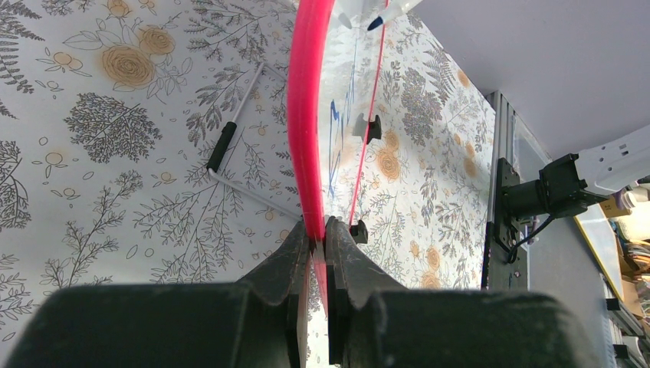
Q: how far behind the point at (23, 142), depth-wise, is the point at (280, 17)?
A: The gap is 18.6 cm.
Q: how far behind the point at (35, 103), depth-wise, is the point at (182, 103)?
A: The gap is 6.7 cm.
Q: how far behind the point at (279, 93), depth-wise, is the point at (614, 55)?
A: The gap is 29.1 cm.
Q: Report the depth value at the point at (0, 225).
A: 20.1 cm.
